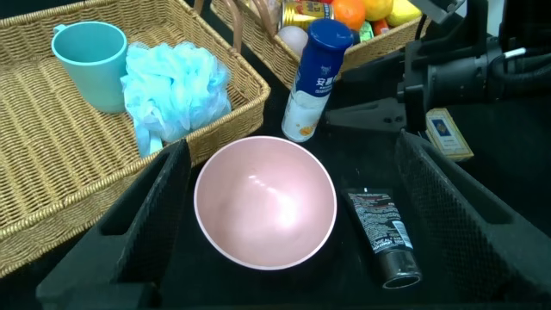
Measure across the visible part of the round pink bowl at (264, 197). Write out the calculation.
Physical size ≈ 14.8 cm
Edges: (216, 153), (315, 253)
Size in the image = sqrt((315 - 216)^2 + (253 - 153)^2) = 141 px
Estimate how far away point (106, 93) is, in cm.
34.9
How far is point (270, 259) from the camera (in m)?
0.290
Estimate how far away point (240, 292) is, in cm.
30.1
